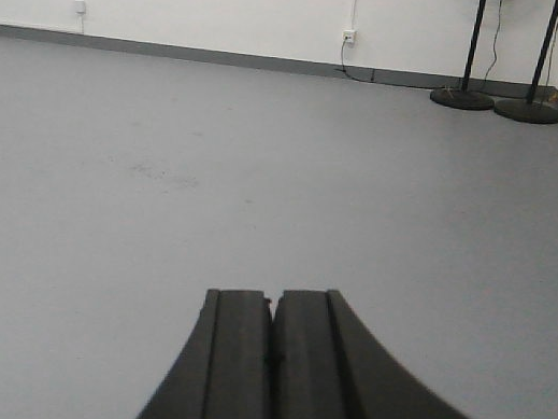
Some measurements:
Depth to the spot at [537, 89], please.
About 3.4m.
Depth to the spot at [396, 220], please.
About 2.0m.
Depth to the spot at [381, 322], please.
About 1.5m.
